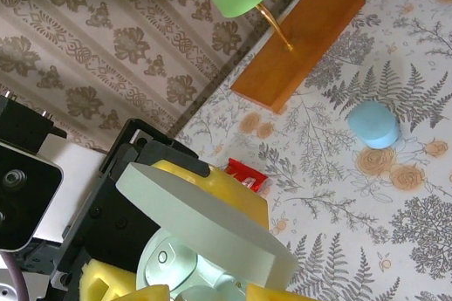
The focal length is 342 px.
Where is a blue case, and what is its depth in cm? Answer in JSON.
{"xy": [374, 124], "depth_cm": 36.5}
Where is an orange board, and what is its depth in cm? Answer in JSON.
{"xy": [299, 35], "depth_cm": 54.3}
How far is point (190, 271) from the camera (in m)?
0.111
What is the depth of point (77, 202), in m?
0.173
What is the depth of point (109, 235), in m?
0.167
